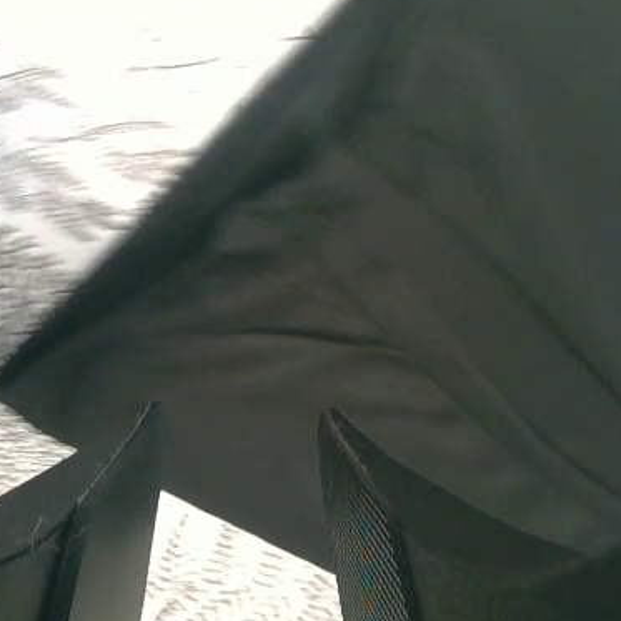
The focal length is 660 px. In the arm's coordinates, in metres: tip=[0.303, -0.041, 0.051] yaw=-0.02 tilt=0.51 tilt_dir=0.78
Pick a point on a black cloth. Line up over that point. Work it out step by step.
Black cloth: at (490, 227)
Spot straight below the gripper: (183, 334)
Offset right in the picture ~ 0.099 m
Offset up in the picture ~ 0.020 m
Picture right, in the arm's axes = (cos(yaw), sin(yaw)) = (cos(-0.02), sin(-0.02)) = (1.000, -0.020)
Picture up, in the arm's axes = (-sin(yaw), cos(yaw)) = (0.020, 1.000)
Move = offset right * picture right + offset up * picture up = 0.099 * (1.000, -0.020) + 0.020 * (0.020, 1.000) = (0.099, 0.018) m
New position = tip + move = (0.303, -0.041) + (0.099, 0.018) = (0.402, -0.023) m
Distance to move = sqrt(0.099**2 + 0.018**2) = 0.101 m
Already lined up (within 0.02 m)? 0.101 >= 0.02, so no
